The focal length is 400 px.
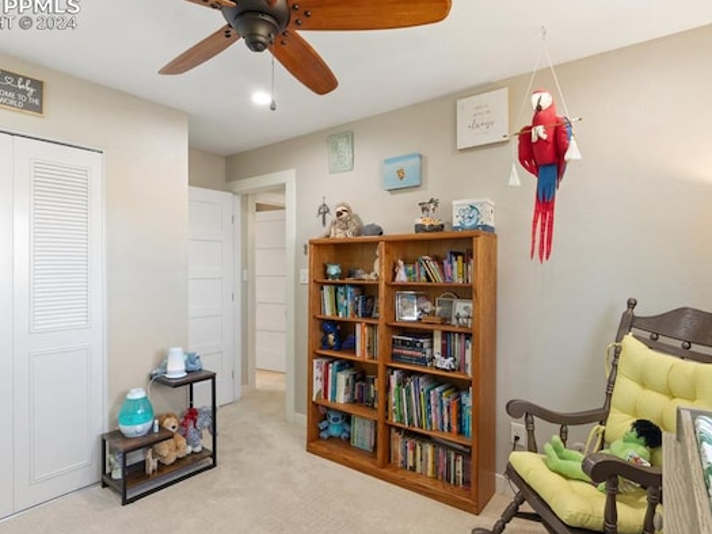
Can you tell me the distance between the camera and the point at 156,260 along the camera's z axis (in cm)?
271

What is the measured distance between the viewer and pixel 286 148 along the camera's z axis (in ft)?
11.5

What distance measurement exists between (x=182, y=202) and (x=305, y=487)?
2.10 metres

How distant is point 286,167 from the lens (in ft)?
11.4

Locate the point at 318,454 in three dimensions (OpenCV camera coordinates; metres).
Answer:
(-0.27, 1.34, 2.81)

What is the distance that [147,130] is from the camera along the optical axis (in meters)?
2.67

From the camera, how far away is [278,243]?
505 centimetres

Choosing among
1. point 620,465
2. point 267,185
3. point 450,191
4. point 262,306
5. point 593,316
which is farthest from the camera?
point 262,306

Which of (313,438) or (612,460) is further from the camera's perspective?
(313,438)

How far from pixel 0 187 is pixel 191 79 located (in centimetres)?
118

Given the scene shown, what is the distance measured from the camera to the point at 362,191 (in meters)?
3.02

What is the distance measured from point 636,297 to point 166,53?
276 centimetres

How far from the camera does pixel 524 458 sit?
1754mm

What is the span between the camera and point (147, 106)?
2667 mm

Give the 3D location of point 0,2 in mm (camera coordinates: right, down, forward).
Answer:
(-1560, -1162, 1709)

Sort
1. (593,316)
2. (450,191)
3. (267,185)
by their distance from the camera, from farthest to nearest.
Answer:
(267,185), (450,191), (593,316)

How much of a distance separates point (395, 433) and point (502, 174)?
5.76 feet

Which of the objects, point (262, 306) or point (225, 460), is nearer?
point (225, 460)

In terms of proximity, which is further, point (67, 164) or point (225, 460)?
point (225, 460)

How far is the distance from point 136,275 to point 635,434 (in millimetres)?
2843

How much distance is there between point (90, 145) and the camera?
2.38 meters

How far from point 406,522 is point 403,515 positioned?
59 mm

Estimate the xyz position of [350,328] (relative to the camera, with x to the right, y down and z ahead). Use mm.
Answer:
(-46, 478, 3067)
